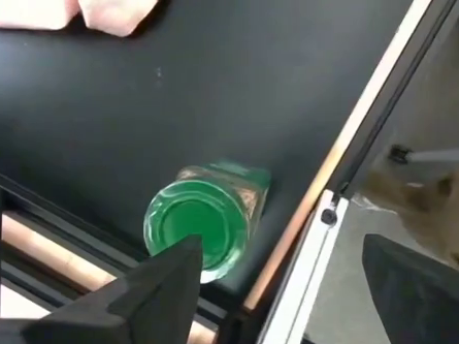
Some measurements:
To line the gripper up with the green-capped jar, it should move 2.9 centimeters left and 0.3 centimeters up.
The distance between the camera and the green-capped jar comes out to 13.5 centimeters.
